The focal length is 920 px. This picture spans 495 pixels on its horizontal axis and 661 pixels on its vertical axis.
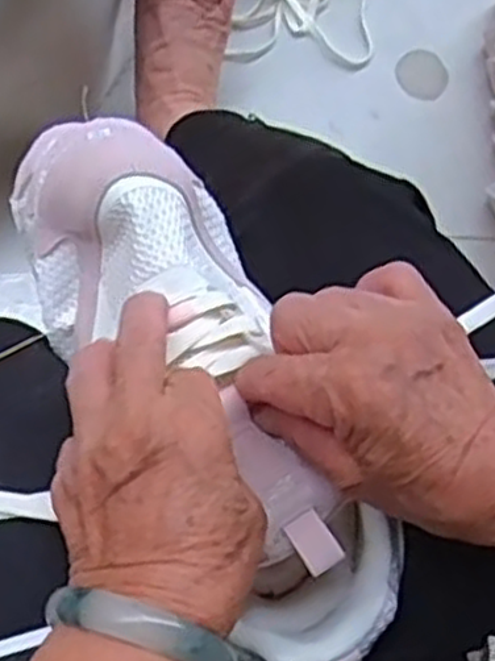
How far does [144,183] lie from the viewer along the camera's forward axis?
0.391 metres

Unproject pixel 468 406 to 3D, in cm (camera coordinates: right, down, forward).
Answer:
(7.9, 2.7, 33.2)

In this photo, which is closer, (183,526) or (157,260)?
(183,526)

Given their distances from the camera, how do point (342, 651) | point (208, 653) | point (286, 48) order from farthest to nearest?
point (286, 48)
point (342, 651)
point (208, 653)

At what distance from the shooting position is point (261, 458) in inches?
14.84

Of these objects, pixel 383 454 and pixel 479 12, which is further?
pixel 479 12

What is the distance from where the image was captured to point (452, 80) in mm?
873

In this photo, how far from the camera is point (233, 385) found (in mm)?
374

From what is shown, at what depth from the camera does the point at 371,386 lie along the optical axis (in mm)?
320

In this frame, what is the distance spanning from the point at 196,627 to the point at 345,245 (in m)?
0.204

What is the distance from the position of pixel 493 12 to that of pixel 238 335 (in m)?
0.634

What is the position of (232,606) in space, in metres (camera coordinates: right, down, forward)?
(-0.005, 0.091, 0.299)

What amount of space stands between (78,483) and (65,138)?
0.176 m

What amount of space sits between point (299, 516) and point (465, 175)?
541 mm

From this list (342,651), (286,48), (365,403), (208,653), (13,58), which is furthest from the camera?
(286,48)

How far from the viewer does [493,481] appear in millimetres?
321

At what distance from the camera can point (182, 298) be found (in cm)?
38.5

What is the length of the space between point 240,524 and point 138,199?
149 mm

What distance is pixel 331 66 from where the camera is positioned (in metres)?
0.874

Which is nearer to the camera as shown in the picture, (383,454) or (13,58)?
(383,454)

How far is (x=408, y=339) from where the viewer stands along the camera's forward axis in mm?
332

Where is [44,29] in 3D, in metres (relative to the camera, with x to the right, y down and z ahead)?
(-0.151, -0.222, 0.695)
